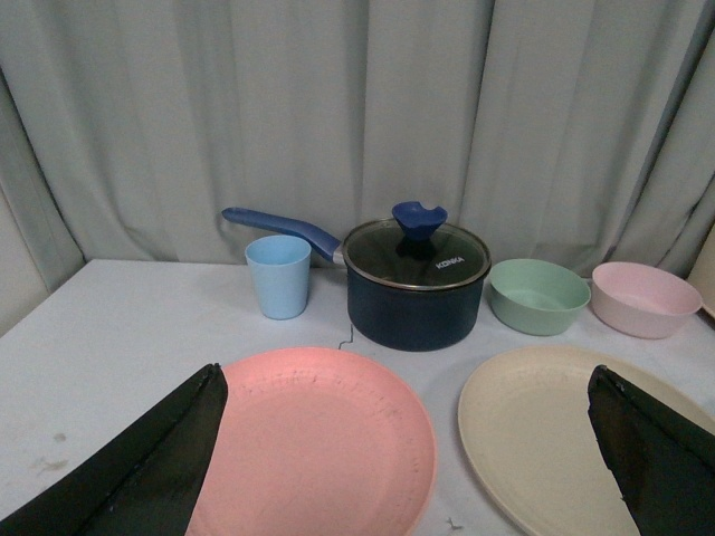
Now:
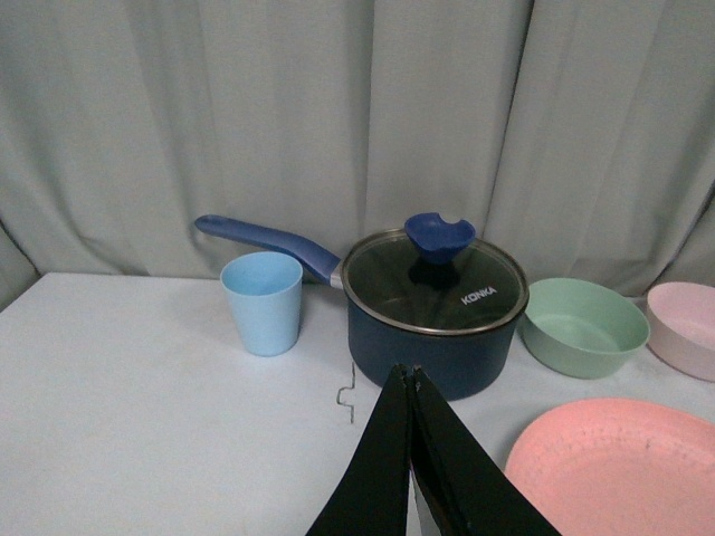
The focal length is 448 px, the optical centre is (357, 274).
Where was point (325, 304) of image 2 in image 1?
[328, 282]
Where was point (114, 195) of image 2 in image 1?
[157, 191]
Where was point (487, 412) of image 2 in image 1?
[458, 362]
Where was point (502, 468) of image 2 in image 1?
[468, 395]
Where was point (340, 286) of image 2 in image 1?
[341, 261]
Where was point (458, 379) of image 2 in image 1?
[435, 330]
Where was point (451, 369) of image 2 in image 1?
[429, 321]
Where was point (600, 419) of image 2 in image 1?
[545, 358]
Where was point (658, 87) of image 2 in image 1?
[588, 103]
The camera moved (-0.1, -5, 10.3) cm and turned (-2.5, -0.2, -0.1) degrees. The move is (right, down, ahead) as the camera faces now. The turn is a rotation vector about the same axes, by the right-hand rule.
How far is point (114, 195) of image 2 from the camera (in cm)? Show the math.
Same point in image 1: (157, 191)
Lens distortion: small
Without the rotation = (157, 191) rotated by (2.5, 0.2, 0.1) degrees = (157, 170)
Disparity in x = 157 - 114 = 43 px
Pixels from centre = 157 - 357 = -200 px
Depth = (focal length * move right - pixels from centre * move ahead) / disparity = (448 * (-0.1) - (-200) * 10.3) / 43 = (-44.8 - (-2060)) / 43 = 2015.2 / 43 = 46.9 cm
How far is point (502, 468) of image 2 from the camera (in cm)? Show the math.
Same point in image 1: (468, 395)
Lens distortion: small
Without the rotation = (468, 395) rotated by (2.5, 0.2, 0.1) degrees = (468, 375)
Disparity in y = 375 - 468 = -93 px
Pixels from centre = 375 - 274 = 101 px
Depth = (focal length * move down - pixels from centre * move ahead) / disparity = (448 * (-5) - 101 * 10.3) / (-93) = (-2240 - 1040.3) / (-93) = -3280.3 / (-93) = 35.3 cm
